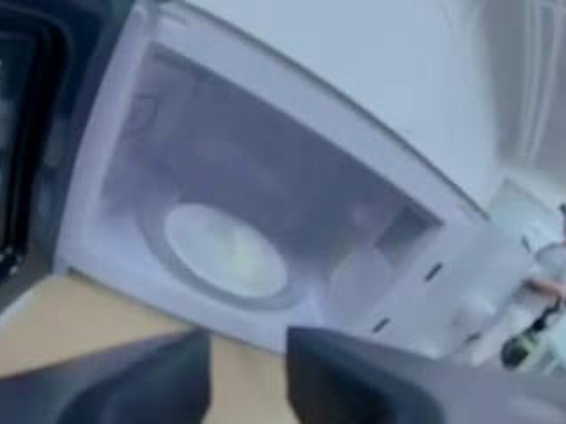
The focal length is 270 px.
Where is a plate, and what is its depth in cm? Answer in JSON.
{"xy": [225, 251], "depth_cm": 28.5}
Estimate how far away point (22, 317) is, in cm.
16.1
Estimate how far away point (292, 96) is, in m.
0.163
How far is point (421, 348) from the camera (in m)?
0.225
